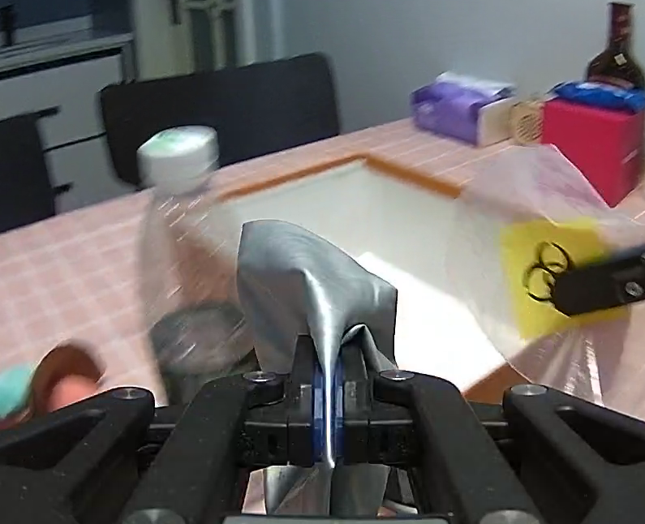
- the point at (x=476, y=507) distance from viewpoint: 0.066m
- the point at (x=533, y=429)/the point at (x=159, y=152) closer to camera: The point at (x=533, y=429)
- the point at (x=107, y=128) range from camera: 0.893m
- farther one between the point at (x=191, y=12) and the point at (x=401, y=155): The point at (x=191, y=12)
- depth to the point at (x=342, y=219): 0.601m
